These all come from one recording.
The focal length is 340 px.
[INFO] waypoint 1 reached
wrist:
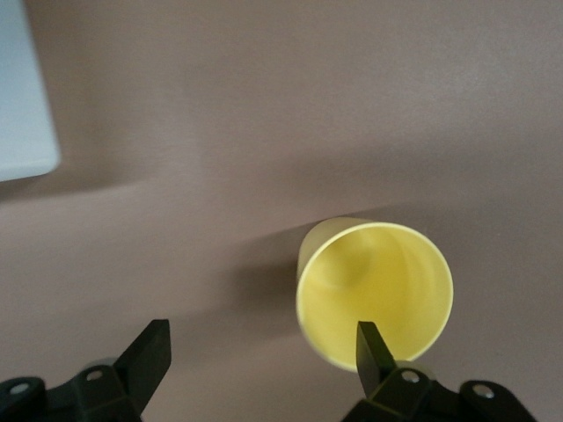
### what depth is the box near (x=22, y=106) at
21.7 cm.

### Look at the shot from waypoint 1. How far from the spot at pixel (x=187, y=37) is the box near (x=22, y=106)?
Straight line: 11.4 cm.

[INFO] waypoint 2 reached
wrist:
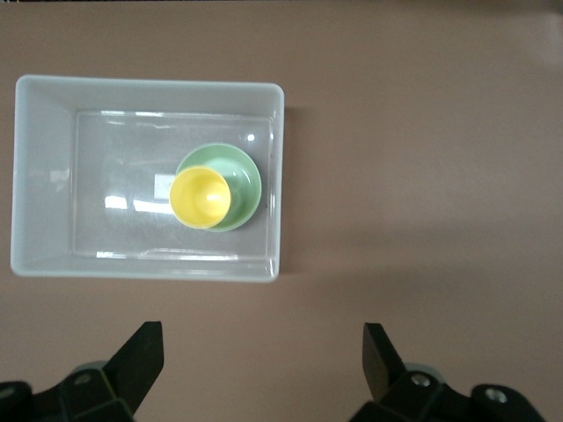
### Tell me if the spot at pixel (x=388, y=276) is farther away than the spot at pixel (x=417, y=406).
yes

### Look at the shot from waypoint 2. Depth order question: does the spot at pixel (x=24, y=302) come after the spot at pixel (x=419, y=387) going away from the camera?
yes

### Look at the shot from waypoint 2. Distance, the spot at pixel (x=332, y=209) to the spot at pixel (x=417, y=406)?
I'd say 42.5 cm.

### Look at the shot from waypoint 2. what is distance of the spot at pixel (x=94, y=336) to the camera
Looks like 49.9 cm.

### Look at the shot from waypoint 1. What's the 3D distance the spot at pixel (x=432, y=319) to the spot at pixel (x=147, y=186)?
I'd say 19.2 cm.

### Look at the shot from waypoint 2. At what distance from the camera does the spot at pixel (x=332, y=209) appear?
Close to 51.1 cm.

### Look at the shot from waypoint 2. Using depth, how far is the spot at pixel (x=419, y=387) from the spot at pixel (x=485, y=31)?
Around 59.9 cm, point to point.

